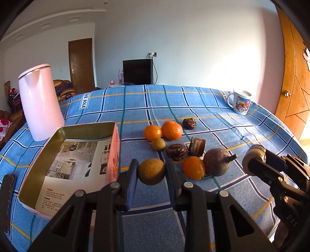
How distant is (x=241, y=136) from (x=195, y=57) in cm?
127.1

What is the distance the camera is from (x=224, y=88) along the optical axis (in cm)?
105.8

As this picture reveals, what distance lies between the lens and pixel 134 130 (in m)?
0.288

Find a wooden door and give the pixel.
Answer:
(294, 77)

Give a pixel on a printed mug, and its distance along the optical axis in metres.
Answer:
(241, 103), 0.384 metres

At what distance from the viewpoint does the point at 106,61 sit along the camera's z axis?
2.717m

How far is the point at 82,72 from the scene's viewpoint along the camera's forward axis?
3.267 metres

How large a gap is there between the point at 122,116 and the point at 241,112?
489mm

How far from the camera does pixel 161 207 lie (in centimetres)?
13.4

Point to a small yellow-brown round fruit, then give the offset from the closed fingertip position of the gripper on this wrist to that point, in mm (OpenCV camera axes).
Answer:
(151, 172), offset (0, 0, -28)

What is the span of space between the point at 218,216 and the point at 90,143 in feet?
0.858

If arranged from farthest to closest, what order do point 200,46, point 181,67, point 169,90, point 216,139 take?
point 181,67, point 200,46, point 169,90, point 216,139

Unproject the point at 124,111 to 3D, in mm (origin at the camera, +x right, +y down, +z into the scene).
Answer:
(-89, -70, 375)

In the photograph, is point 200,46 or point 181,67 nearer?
point 200,46

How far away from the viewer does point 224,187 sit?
153 millimetres

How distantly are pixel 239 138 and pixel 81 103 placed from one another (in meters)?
0.531

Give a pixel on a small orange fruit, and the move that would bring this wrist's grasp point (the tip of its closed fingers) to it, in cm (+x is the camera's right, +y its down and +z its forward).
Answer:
[193,167], offset (6.4, 1.9, 3.5)

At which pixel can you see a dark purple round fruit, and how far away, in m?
[218,162], 0.154 m

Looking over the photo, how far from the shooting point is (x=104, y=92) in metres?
0.410

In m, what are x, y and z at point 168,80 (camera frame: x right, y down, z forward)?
(0.239, -0.740, 1.550)

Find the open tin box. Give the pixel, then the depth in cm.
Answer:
(114, 135), 20.3 cm

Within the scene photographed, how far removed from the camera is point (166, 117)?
1.151 feet

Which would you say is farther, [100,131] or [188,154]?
[100,131]
